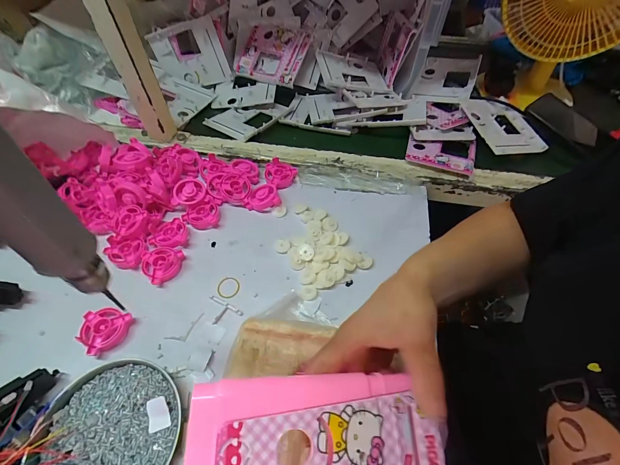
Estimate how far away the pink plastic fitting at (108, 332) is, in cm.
36.0
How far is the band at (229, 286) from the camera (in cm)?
40.1
